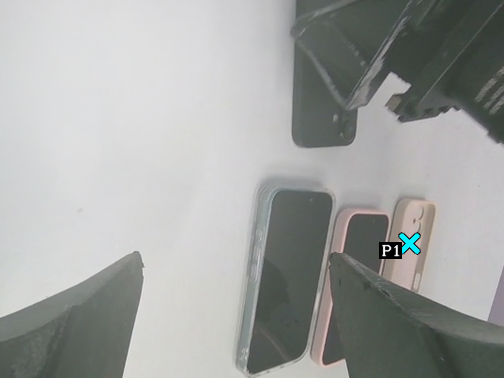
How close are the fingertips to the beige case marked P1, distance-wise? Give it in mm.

337 millimetres

